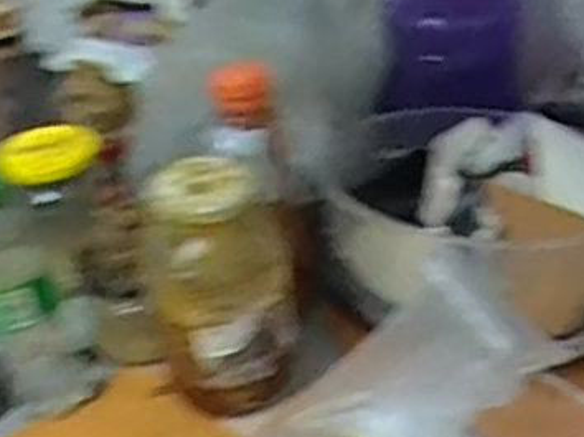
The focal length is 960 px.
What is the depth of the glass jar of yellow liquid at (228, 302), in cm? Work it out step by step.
Opposite edges: (195, 154), (248, 413)
Real span: about 18.4 cm
Apparent span = sqrt((248 - 195)^2 + (413 - 154)^2) = 264 px
Depth = focal length * real span / apparent span = 960 * 18.4 / 264 = 66.9 cm
